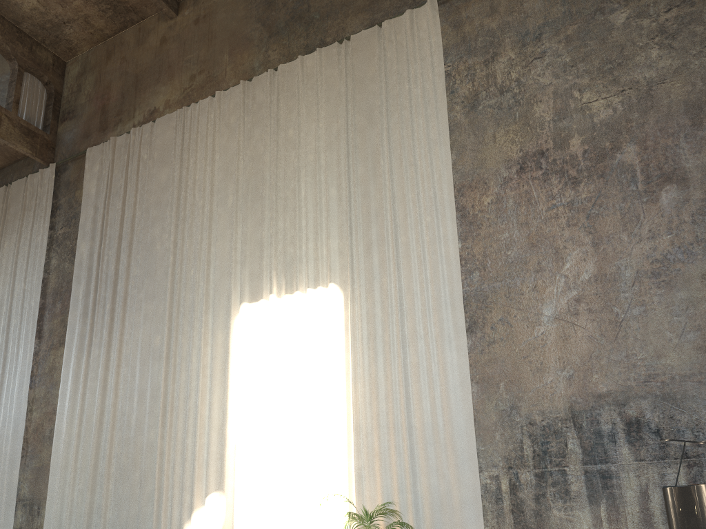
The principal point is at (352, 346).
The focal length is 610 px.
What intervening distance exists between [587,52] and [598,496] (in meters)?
5.67

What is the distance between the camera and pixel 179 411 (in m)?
9.60

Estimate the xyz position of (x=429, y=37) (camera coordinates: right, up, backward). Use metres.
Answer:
(1.15, 4.61, -9.04)

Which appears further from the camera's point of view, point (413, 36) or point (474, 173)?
point (413, 36)

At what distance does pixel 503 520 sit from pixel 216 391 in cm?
468

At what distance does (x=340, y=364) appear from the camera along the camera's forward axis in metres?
8.44

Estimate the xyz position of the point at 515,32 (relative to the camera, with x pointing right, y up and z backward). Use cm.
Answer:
(229, 444, -855)

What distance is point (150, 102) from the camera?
12.2 meters

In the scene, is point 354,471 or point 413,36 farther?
point 413,36

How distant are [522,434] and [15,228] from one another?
11644mm

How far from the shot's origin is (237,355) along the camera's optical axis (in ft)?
30.9

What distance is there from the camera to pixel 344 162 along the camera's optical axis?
30.4 ft

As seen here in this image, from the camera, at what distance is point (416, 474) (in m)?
7.55

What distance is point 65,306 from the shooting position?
11.9 m

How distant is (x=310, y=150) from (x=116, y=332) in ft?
15.5

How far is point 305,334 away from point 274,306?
2.35ft

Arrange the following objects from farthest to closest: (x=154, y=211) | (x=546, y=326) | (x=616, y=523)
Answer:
(x=154, y=211)
(x=546, y=326)
(x=616, y=523)

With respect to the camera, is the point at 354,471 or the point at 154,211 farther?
the point at 154,211

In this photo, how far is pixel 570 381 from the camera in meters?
7.08

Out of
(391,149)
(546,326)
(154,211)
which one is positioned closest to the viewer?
(546,326)

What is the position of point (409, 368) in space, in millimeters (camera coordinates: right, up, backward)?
(736, -286, -7934)

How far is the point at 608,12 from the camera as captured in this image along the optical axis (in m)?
7.95

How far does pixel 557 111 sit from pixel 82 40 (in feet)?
35.9
